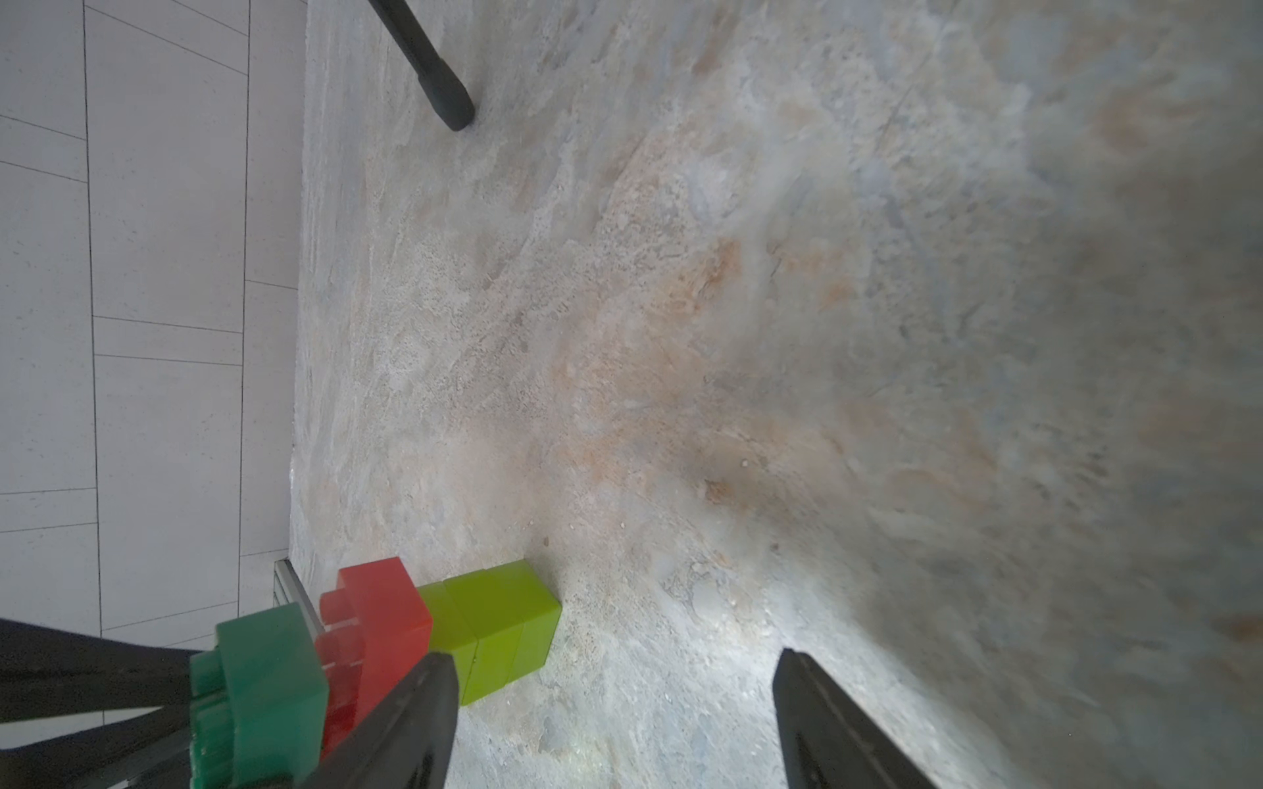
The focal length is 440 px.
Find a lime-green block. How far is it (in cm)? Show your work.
Position in the image: (454, 639)
Edges: (419, 587), (470, 671)
Size in the image = sqrt((470 - 419)**2 + (671 - 587)**2) = 98 px
True size ~ 3.5 cm
Distance = focal length * true size / size in the image = 440 * 3.5 / 98 = 15.7 cm
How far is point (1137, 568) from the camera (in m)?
0.076
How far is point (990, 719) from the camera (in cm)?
9.0
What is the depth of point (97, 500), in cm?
50.4
